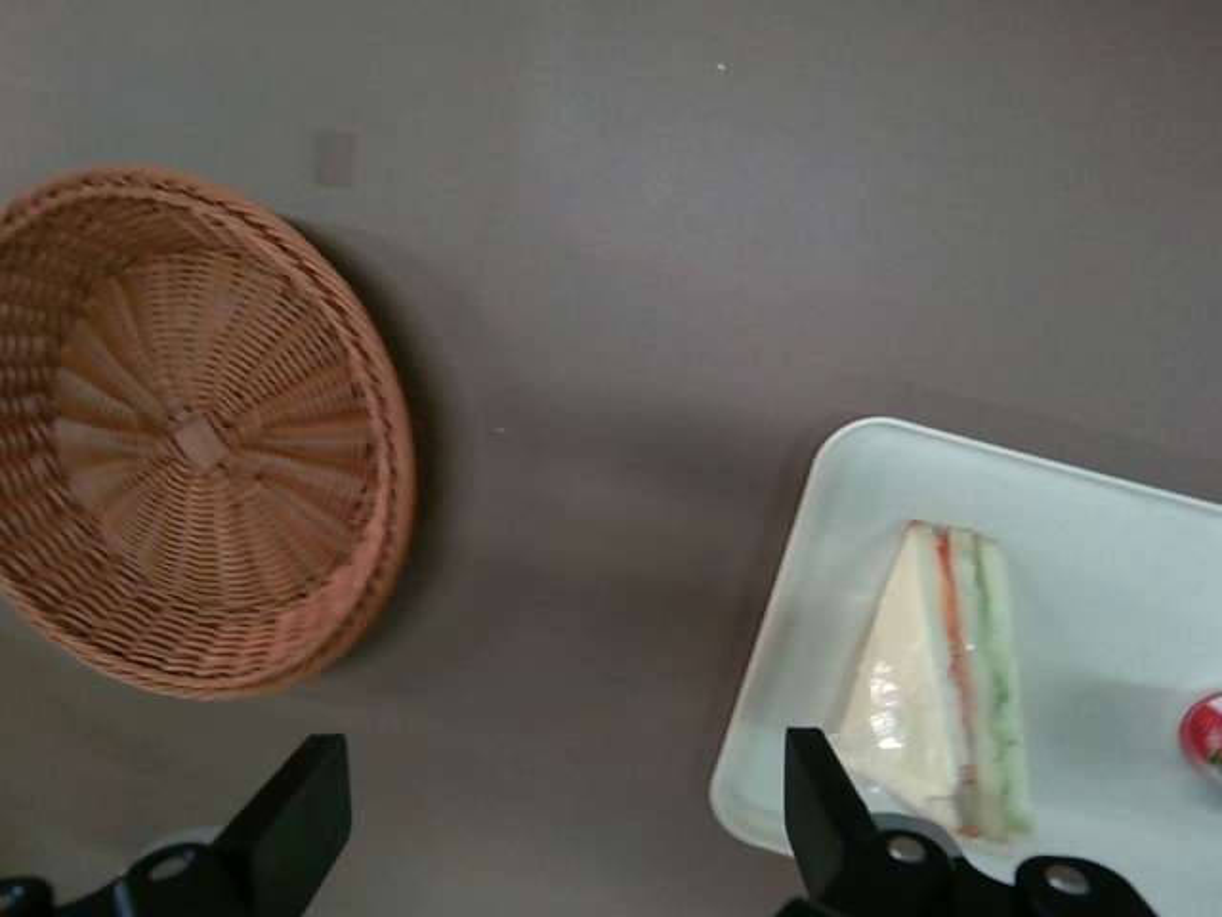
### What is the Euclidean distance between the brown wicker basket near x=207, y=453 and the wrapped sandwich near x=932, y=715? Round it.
43 centimetres

